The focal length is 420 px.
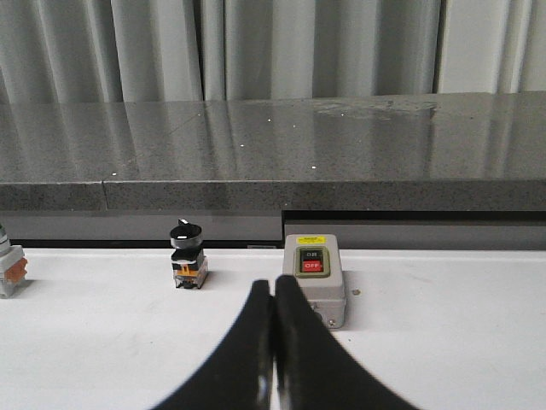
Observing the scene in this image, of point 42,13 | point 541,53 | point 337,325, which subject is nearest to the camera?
point 337,325

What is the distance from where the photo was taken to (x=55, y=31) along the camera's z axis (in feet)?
3.553

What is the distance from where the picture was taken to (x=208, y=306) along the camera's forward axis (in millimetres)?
440

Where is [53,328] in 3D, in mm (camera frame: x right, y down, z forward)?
(-212, 130, 415)

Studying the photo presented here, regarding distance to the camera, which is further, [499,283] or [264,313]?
[499,283]

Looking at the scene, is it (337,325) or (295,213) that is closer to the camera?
(337,325)

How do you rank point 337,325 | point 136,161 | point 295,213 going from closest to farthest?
point 337,325, point 295,213, point 136,161

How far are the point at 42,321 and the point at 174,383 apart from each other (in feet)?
0.563

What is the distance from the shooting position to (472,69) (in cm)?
100.3

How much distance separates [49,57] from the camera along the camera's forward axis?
1106 millimetres

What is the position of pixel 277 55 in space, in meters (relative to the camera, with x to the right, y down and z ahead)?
(0.019, -0.361, 1.096)

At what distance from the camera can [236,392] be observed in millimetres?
64

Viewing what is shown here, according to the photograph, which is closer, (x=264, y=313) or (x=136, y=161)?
(x=264, y=313)

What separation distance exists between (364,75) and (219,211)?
27.51 inches

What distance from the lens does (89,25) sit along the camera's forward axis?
1.075 m

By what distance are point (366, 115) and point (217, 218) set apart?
444 mm

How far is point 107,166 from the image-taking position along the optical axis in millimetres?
587

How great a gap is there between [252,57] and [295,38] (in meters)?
0.118

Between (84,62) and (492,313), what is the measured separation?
111.4 centimetres

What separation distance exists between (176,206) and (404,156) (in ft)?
1.023

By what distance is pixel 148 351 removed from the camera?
38.1 cm

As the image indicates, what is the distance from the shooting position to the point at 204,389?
0.065 m

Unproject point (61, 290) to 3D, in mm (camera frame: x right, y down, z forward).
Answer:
(-233, 107, 475)
